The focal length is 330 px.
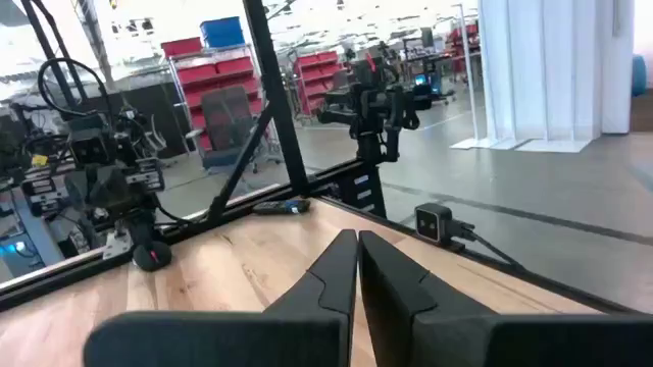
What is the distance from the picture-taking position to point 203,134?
3.12 meters

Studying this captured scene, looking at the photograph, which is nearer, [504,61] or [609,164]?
[609,164]

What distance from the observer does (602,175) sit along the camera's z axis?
2367mm

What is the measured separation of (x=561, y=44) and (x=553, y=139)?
0.87 meters

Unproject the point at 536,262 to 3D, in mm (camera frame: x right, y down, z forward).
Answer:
(1053, 388, 1668)

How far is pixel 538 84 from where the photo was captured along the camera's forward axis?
123.62 inches

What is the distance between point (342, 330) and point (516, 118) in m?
3.86

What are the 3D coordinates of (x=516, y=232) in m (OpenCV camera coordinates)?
(1.108, 0.275, 1.941)

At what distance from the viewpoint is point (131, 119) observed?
2.010ft

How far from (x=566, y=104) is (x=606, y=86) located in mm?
329

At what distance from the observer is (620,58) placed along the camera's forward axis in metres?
2.83

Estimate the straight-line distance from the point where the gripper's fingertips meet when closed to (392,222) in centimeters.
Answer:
46.6

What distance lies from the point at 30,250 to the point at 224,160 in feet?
4.59

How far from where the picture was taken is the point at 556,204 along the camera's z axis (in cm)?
210.8

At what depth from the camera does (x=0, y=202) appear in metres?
1.64

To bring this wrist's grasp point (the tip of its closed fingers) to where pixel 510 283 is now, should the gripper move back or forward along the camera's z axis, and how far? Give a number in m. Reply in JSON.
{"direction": "forward", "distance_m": 0.251}

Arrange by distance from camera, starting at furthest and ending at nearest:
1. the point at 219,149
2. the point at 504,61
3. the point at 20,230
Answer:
the point at 504,61 > the point at 219,149 > the point at 20,230

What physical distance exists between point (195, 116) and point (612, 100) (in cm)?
401.2

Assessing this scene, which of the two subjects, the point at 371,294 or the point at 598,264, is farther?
the point at 598,264

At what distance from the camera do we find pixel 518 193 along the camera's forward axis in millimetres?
2370

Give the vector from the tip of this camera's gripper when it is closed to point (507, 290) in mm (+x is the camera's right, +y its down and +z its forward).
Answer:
(181, 92, 242)

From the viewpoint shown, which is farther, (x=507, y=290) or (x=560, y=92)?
(x=560, y=92)

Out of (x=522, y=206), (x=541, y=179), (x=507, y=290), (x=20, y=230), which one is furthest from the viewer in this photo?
(x=541, y=179)

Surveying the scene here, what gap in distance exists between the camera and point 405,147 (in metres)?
3.75

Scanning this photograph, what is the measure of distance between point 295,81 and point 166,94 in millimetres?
1615

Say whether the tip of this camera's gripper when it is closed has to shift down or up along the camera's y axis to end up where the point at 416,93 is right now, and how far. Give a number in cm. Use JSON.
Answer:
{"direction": "up", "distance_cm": 25.0}

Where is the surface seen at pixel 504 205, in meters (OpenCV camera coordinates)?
(1.191, 0.129, 2.235)
